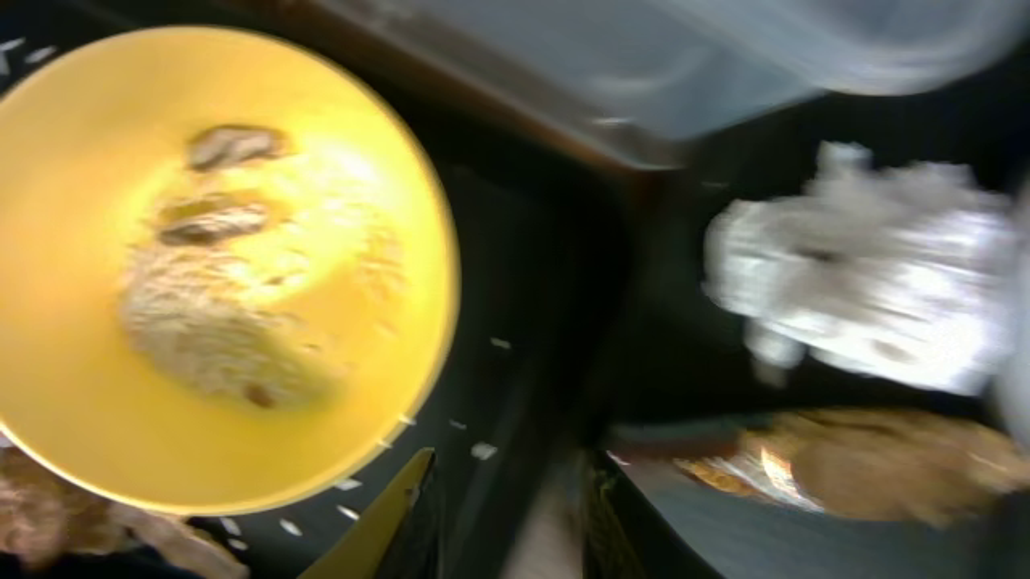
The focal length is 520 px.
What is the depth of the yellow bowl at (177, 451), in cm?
13.7
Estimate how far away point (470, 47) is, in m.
0.175
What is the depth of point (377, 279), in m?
0.170
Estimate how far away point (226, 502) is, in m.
0.141
